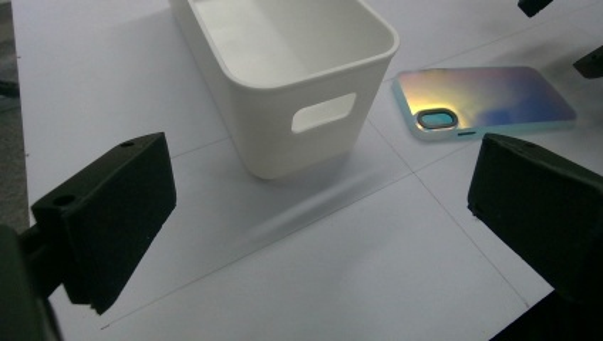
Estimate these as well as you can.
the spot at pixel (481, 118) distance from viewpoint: 26.6 cm
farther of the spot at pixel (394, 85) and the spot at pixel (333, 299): the spot at pixel (394, 85)
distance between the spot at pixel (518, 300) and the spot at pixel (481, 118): 15.0 cm
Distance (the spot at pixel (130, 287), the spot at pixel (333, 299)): 11.8 cm
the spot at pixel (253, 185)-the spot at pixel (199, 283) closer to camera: the spot at pixel (199, 283)
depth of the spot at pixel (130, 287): 17.8 cm
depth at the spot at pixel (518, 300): 18.6 cm
